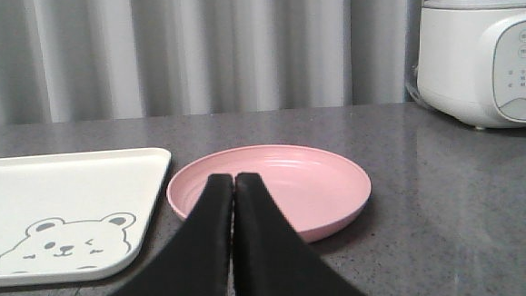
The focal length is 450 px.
the pink plate at 319,189 forward distance from tips along the approach axis (millimeters)	294
